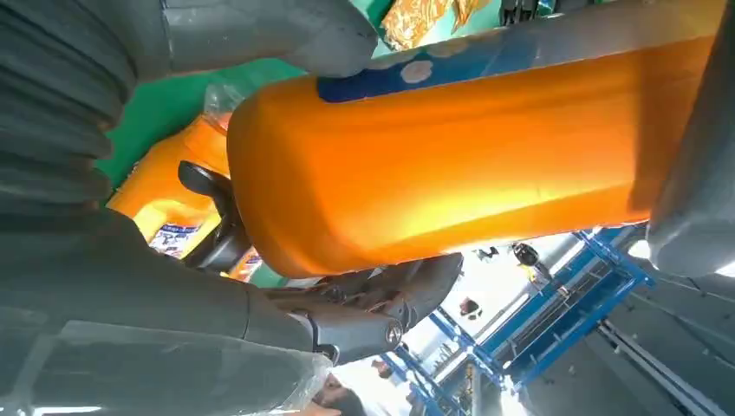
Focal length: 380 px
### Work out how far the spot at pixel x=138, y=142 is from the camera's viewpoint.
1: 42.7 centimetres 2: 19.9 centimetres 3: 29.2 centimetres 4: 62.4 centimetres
3

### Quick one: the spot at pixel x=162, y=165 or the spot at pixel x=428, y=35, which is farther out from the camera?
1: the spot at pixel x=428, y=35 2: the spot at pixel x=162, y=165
1

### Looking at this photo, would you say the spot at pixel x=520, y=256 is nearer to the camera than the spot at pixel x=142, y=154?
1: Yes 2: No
2

